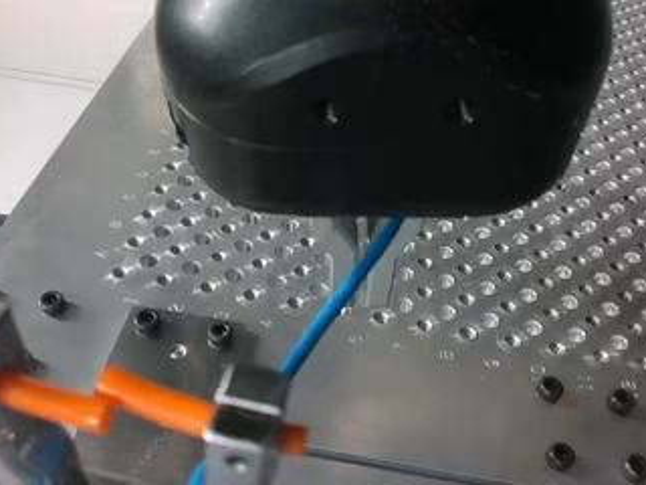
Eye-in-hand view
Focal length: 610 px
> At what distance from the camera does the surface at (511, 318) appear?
That's 29 centimeters.
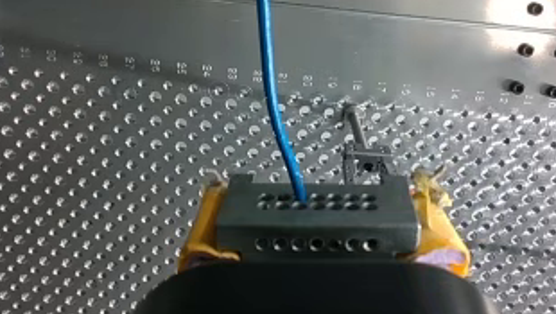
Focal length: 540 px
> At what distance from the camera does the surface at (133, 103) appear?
That's 45 centimeters.
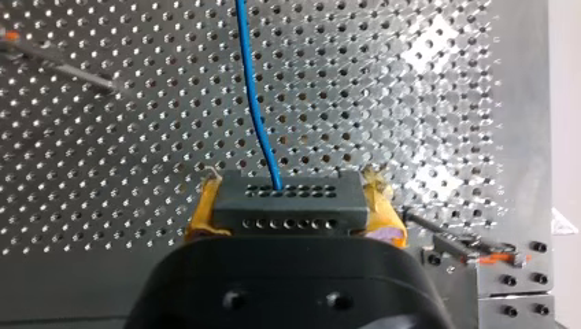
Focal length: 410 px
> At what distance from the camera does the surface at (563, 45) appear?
That's 41 centimeters.
